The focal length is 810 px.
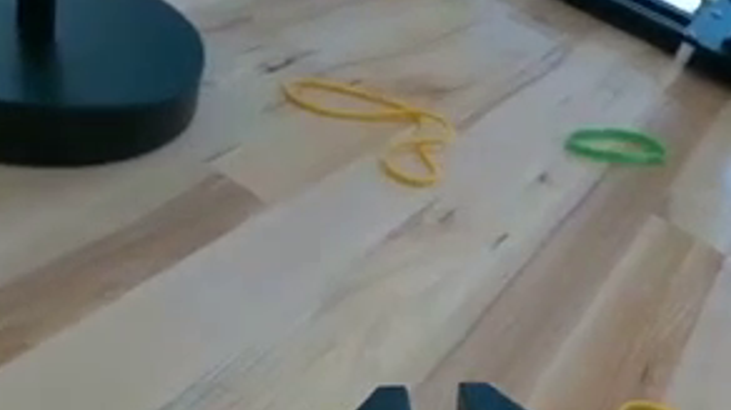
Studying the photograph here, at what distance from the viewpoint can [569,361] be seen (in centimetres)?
32.4

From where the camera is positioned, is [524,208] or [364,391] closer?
[364,391]

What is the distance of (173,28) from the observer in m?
0.404

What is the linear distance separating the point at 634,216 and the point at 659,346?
10.9 cm

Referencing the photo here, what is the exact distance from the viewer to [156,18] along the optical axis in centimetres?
40.6

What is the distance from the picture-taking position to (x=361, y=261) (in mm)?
341

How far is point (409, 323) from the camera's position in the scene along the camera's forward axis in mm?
315

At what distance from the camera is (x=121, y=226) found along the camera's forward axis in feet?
1.032

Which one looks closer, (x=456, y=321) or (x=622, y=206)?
(x=456, y=321)

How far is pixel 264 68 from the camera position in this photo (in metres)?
0.459

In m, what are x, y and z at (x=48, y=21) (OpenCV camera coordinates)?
(-0.140, -0.080, 0.365)

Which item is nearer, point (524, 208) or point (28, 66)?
point (28, 66)

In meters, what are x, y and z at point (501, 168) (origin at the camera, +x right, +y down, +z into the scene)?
(0.074, -0.019, 0.442)

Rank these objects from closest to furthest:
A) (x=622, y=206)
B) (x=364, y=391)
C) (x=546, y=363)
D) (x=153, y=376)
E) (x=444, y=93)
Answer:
1. (x=153, y=376)
2. (x=364, y=391)
3. (x=546, y=363)
4. (x=622, y=206)
5. (x=444, y=93)

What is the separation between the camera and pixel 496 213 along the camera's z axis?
15.88 inches

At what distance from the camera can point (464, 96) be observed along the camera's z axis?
505mm

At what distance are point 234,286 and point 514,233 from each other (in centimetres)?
15.1

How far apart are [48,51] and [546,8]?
1.536 ft

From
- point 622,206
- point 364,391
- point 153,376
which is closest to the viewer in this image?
point 153,376

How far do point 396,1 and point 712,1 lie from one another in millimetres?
358

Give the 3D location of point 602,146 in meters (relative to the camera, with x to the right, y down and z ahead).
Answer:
(0.146, -0.035, 0.505)

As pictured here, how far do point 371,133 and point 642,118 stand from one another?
23.0 cm

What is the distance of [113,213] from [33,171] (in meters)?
0.039
